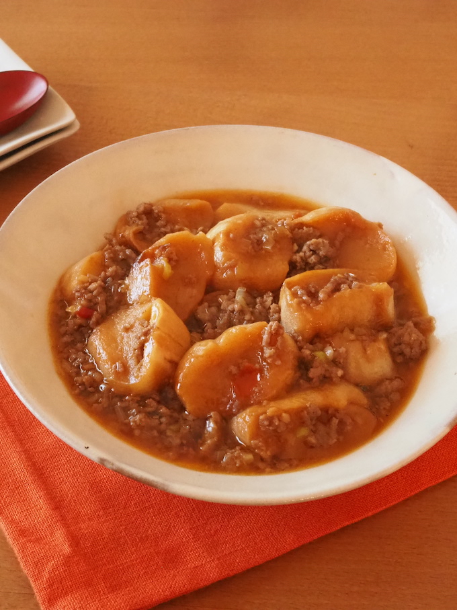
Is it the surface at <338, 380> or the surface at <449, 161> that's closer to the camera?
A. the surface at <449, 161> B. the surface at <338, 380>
B. the surface at <338, 380>
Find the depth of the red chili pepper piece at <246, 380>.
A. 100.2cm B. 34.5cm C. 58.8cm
B. 34.5cm
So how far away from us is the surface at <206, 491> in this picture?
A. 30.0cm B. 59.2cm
A. 30.0cm
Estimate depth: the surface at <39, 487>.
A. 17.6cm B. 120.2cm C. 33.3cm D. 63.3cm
C. 33.3cm
